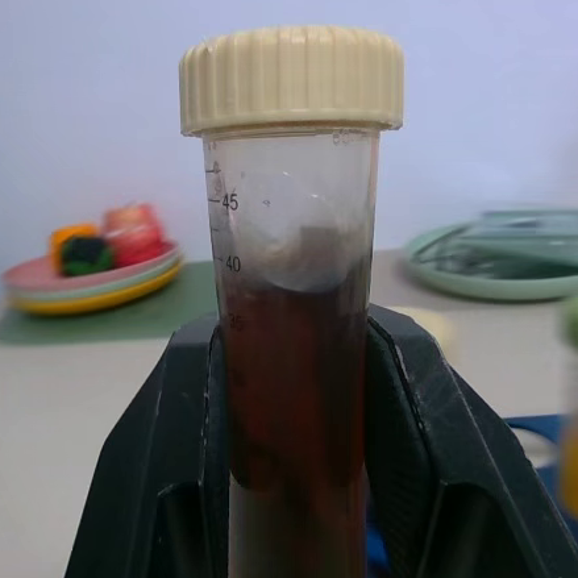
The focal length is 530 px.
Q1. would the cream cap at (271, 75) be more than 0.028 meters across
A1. No

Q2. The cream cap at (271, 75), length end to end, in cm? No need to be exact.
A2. 3

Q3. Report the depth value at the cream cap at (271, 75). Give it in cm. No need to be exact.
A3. 7

